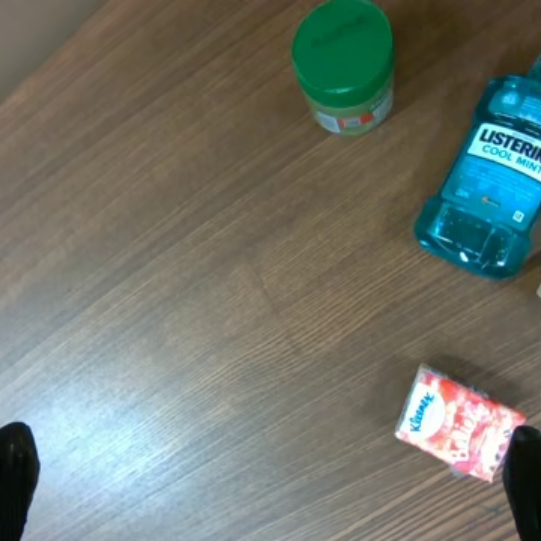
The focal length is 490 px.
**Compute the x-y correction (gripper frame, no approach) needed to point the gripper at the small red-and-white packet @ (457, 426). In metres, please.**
right: 0.12 m / down: 0.16 m

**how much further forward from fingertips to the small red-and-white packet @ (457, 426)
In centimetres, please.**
18 cm

